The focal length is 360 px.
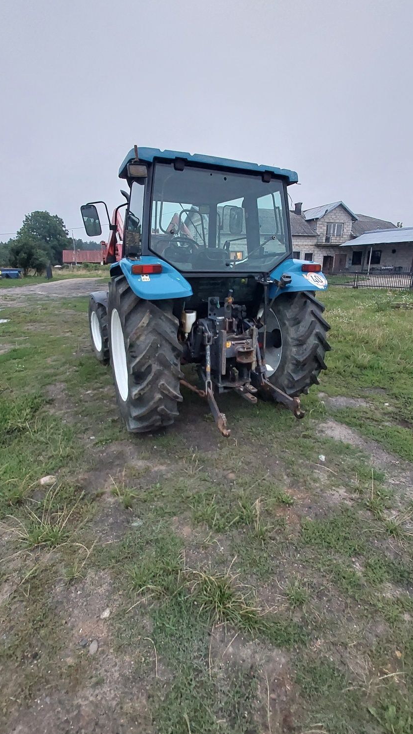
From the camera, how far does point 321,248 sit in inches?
1187

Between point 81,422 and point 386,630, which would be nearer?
point 386,630

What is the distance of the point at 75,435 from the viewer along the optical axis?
125 inches

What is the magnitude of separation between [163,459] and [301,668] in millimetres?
1632

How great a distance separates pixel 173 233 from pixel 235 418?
180cm

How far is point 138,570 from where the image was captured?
71.3 inches

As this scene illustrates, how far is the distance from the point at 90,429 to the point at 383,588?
2.50m

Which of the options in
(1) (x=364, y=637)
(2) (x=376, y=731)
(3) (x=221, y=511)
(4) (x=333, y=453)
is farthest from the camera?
(4) (x=333, y=453)

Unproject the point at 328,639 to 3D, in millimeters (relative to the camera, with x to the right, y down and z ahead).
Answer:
(518, 1157, 1540)

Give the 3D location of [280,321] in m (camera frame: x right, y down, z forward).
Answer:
(0.74, -0.47, 3.59)

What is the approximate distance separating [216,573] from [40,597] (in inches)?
32.9

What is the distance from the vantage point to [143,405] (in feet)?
9.35

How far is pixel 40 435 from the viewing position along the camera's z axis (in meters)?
3.12

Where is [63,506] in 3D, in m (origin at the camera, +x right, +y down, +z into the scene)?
(-0.91, 0.88, 2.28)

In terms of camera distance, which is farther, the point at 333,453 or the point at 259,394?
the point at 259,394

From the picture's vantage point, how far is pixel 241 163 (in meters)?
3.18

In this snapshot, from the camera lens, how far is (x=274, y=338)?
378cm

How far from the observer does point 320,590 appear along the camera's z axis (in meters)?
1.75

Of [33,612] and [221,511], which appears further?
[221,511]

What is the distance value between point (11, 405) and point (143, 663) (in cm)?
293

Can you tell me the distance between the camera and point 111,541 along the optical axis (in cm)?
202

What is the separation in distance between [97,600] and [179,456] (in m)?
1.26

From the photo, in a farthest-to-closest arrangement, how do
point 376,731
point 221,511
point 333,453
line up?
point 333,453 → point 221,511 → point 376,731
